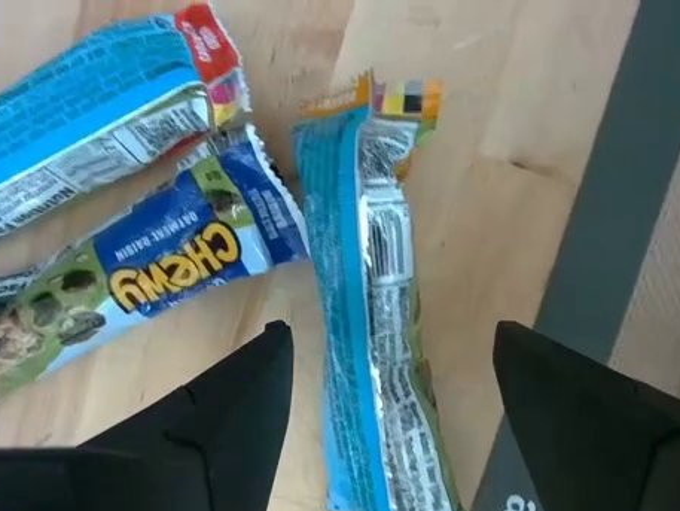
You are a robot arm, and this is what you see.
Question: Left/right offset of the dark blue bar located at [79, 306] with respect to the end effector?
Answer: Estimate: 81 mm left.

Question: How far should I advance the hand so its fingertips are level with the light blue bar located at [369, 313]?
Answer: Around 9 mm forward.

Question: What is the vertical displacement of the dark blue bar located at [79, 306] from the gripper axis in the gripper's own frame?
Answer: About 3 mm up.

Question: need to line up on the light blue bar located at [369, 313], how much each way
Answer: Shift 8 mm left and 4 mm up.

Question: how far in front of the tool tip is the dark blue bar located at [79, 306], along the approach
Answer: Roughly 14 mm.

